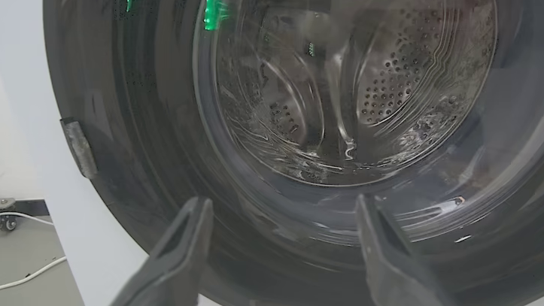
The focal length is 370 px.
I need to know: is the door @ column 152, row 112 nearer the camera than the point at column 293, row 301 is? Yep
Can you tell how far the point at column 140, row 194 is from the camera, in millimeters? Around 309 mm
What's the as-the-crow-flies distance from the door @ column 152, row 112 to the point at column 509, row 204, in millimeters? Around 331 mm
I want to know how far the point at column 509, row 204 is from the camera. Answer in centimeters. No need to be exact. Around 34 cm
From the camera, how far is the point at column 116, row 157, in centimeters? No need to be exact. Around 30 cm
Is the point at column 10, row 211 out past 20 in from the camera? Yep
